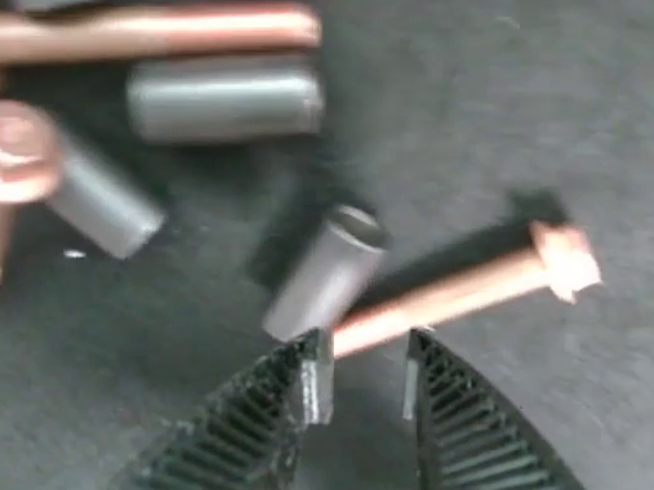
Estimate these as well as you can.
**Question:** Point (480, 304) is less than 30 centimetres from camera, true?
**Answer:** yes

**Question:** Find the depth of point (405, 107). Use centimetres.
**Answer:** It's roughly 13.4 centimetres from the lens.

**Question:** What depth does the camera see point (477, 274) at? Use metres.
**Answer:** It's about 0.148 metres away.

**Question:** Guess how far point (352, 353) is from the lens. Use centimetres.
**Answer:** 16.8 centimetres, roughly.

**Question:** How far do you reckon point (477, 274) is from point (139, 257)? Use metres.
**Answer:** Straight line: 0.088 metres.

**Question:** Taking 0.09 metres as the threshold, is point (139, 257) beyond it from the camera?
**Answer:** yes

